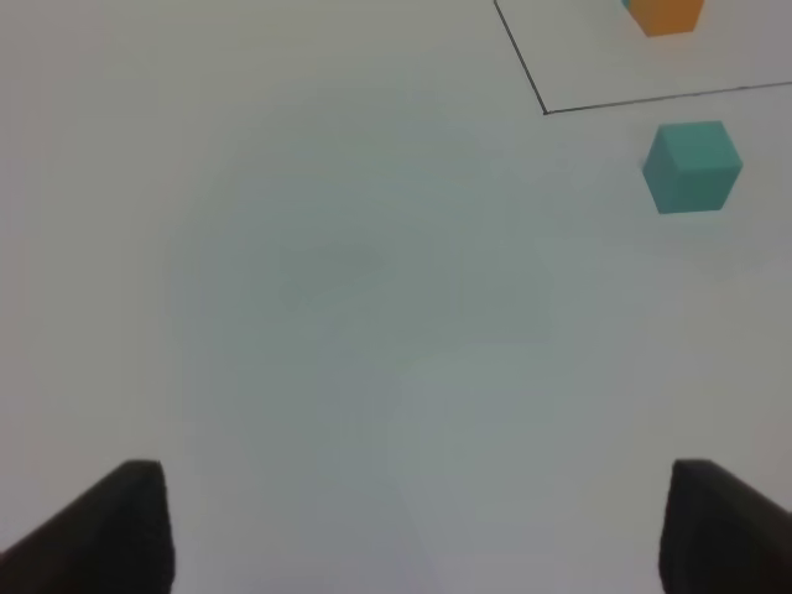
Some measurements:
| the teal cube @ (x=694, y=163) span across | 62mm. |
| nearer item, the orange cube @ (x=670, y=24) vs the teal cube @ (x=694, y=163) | The teal cube. |
